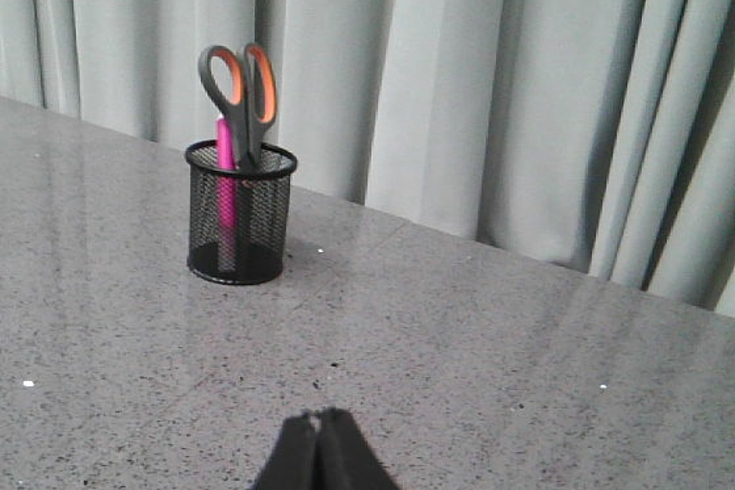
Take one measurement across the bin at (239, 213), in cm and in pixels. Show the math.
True span ≈ 7.7 cm
Edges: (190, 211), (286, 216)
Span in pixels = √((286 - 190)² + (216 - 211)²) = 96 px
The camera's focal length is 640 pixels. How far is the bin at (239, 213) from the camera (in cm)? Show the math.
Distance from the camera = focal length × true span / span in pixels = 640 × 7.7 / 96 = 51.3 cm
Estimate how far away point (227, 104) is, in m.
0.500
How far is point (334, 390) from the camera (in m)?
0.413
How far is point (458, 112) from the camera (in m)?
0.640
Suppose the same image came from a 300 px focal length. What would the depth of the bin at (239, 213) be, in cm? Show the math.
Distance from the camera = focal length × true span / span in pixels = 300 × 7.7 / 96 = 24.1 cm
